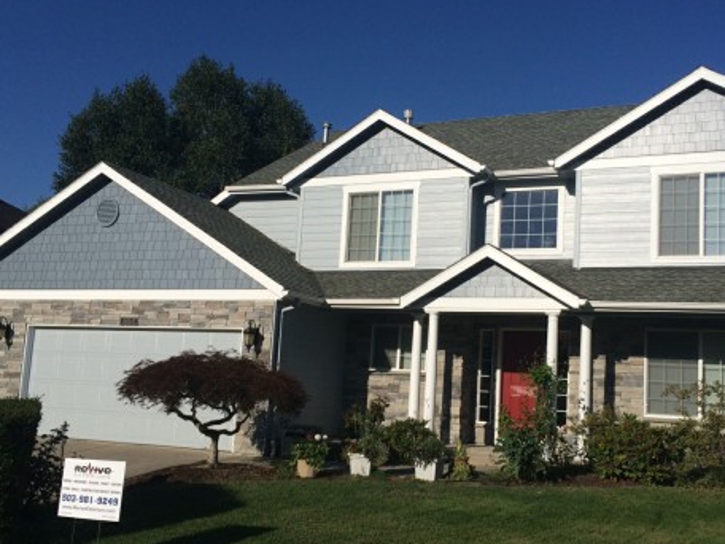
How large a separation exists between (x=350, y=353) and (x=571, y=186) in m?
6.10

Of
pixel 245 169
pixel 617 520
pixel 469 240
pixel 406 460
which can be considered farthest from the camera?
pixel 245 169

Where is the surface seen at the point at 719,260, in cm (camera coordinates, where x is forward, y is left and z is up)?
(1482, -669, 22)

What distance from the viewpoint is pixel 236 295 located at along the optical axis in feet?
53.2

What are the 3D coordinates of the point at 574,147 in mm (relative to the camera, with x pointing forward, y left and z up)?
(16124, -4289, 2523)

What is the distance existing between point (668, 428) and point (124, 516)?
8.35 meters

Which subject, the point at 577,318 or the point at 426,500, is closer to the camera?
the point at 426,500

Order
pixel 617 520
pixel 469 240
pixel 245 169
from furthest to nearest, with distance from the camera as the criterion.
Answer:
pixel 245 169 → pixel 469 240 → pixel 617 520

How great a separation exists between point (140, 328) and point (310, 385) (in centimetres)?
376

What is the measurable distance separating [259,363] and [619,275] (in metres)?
6.96

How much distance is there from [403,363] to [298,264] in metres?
3.29

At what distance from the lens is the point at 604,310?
564 inches

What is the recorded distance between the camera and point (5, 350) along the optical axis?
721 inches

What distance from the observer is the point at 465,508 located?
34.8 feet

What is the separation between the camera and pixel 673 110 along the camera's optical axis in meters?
15.6

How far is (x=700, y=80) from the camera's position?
15203 mm

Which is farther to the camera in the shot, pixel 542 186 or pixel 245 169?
pixel 245 169

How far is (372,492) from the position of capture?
11685mm

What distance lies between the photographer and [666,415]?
585 inches

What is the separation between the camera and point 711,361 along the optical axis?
14.8 metres

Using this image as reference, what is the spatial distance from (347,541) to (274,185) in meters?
12.2

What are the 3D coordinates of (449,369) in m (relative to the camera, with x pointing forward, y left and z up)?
(16.97, -1.83, -2.07)

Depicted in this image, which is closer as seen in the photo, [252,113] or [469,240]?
[469,240]
